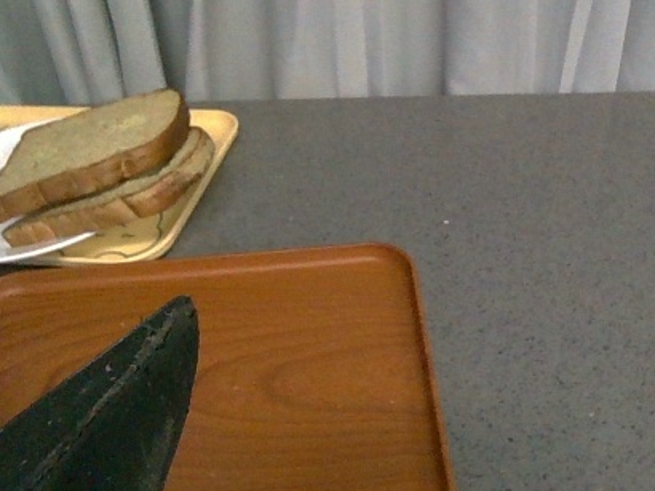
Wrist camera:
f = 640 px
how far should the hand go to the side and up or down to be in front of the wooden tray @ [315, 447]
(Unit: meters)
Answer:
0.059 m to the left and 0.229 m down.
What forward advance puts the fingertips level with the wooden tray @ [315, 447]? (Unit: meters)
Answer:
That'd be 0.146 m.
